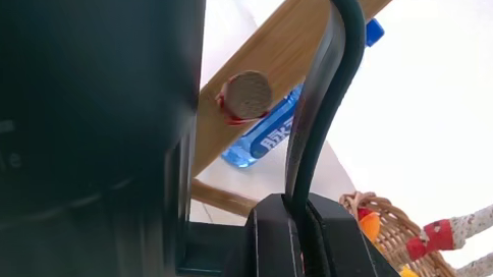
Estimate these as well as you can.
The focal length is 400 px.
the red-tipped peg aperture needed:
1.9 centimetres
